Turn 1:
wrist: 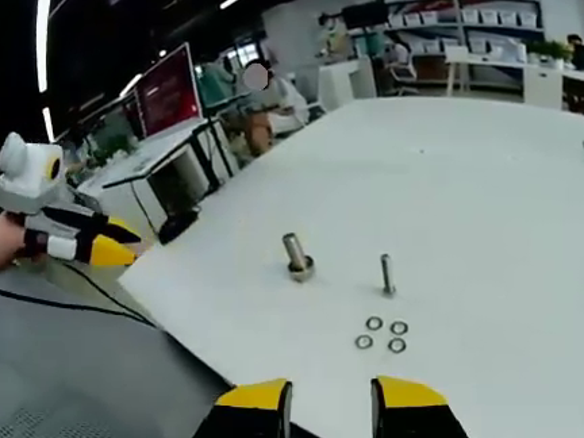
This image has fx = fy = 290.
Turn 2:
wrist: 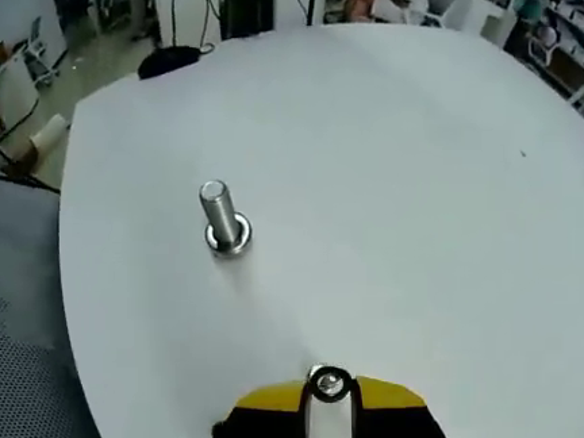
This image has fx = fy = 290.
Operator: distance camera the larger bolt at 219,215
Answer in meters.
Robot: Around 0.183 meters
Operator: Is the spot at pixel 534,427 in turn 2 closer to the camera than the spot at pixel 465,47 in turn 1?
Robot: Yes
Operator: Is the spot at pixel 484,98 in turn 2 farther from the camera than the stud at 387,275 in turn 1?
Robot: Yes
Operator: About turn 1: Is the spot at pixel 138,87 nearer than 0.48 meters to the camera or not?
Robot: No
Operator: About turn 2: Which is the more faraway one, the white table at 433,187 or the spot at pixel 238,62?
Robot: The spot at pixel 238,62
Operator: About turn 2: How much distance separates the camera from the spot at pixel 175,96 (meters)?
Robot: Around 0.360 meters
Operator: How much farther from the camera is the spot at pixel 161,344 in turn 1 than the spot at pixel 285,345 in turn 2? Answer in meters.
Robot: 0.190 meters
